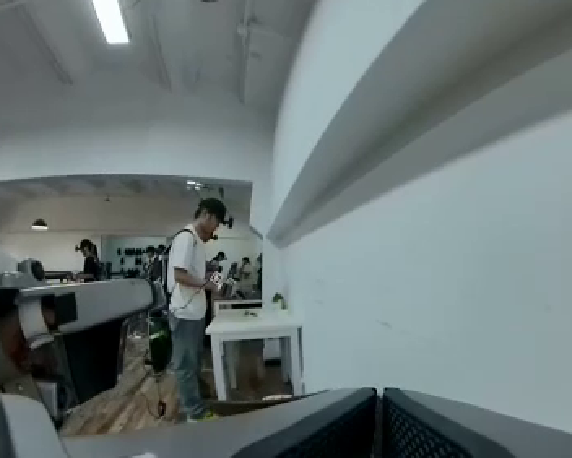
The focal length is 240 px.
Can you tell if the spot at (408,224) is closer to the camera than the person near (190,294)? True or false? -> true
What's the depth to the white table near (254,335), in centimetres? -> around 145.5 cm
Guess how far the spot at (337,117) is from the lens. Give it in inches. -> around 21.7 in
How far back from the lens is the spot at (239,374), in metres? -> around 2.313 m
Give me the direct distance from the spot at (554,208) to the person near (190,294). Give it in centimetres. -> around 181.9 cm
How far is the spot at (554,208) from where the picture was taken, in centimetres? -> around 17.2 cm
